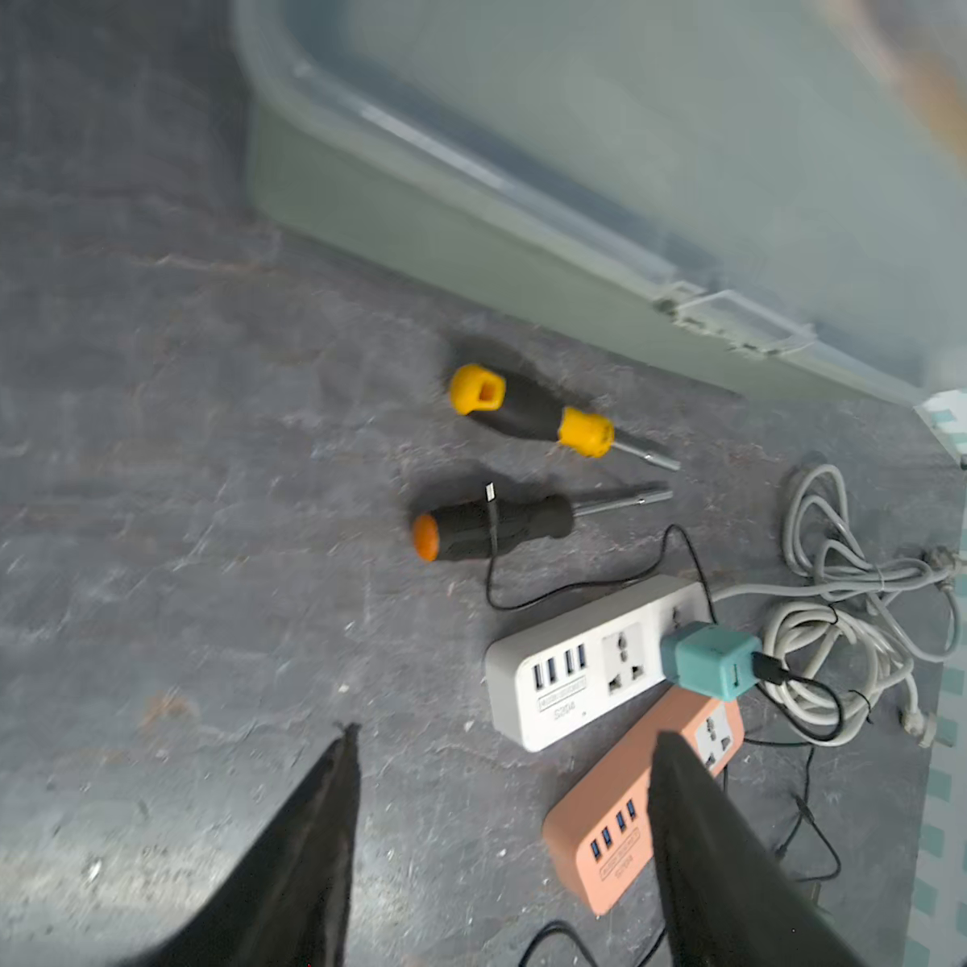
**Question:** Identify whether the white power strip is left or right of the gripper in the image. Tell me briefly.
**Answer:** Right, no doubt.

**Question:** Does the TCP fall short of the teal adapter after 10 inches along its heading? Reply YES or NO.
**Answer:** NO

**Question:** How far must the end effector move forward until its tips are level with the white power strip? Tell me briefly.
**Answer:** Approx. 6.4 inches.

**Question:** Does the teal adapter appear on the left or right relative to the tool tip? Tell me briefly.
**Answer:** Right, as far as I can tell.

